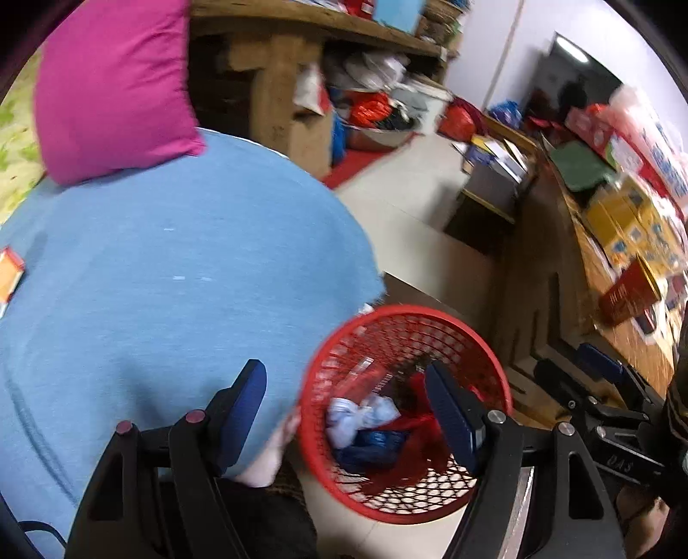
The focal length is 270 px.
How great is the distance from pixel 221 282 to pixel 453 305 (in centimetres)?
70.0

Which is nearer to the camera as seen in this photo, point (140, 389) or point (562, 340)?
point (140, 389)

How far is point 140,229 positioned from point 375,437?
35.0 centimetres

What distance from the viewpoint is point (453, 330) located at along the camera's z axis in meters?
0.304

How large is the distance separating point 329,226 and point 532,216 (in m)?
0.668

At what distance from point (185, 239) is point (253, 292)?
93mm

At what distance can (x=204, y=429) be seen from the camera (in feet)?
0.219

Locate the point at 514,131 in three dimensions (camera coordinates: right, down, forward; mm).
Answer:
(1242, -1196, 1350)

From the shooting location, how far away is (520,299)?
0.481m

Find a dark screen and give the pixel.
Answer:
[572, 77]

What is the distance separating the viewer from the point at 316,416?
244 mm

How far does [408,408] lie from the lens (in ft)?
0.988

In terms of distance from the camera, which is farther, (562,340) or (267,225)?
(562,340)

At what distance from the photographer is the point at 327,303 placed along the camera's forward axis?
266 millimetres

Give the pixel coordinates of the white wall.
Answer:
(486,47)

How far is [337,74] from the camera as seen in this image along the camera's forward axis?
0.809 metres

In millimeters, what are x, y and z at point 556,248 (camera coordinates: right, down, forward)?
(426, -94, 396)

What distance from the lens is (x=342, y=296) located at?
0.938 ft

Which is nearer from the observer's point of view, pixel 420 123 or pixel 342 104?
pixel 342 104
